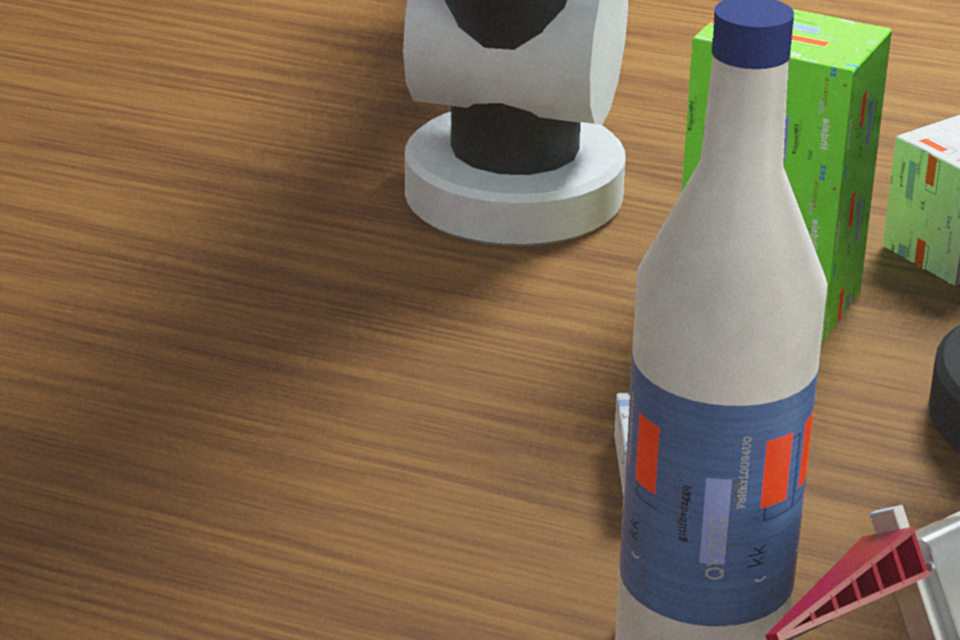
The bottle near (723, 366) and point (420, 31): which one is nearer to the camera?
bottle near (723, 366)
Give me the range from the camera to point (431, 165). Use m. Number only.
1.30
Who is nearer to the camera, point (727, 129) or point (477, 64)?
point (727, 129)
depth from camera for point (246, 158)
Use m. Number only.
1.38
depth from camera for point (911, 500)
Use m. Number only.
1.07
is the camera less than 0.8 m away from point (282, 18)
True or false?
False
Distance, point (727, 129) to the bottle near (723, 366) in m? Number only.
0.09
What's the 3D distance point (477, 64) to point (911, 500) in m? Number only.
0.36
